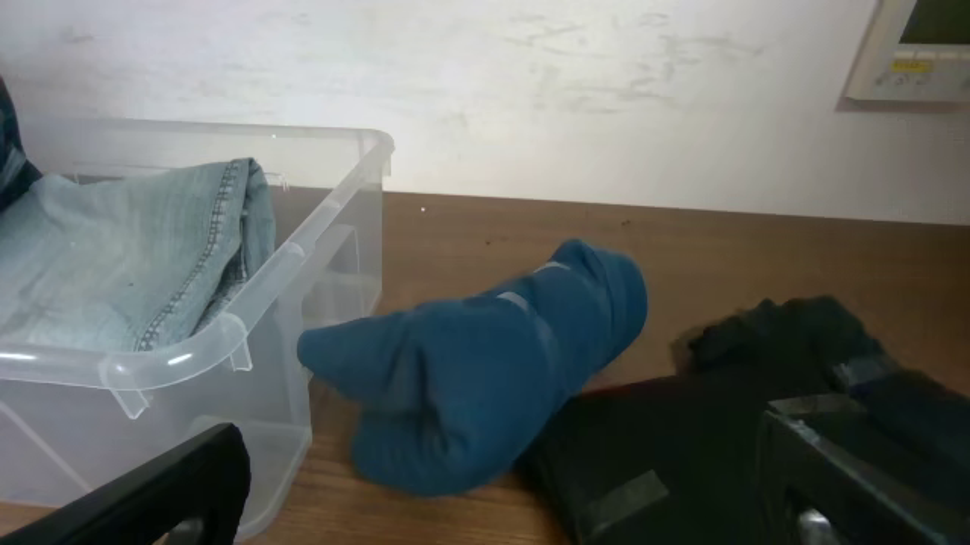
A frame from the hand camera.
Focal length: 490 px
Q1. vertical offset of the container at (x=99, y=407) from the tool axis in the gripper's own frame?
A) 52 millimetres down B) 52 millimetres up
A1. A)

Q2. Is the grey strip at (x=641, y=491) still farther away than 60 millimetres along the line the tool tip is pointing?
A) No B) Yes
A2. B)

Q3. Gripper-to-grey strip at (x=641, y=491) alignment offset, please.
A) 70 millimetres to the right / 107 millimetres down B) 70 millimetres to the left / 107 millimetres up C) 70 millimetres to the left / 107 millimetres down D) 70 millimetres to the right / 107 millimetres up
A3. A)

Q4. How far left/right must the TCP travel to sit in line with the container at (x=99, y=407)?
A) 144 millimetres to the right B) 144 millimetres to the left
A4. B)

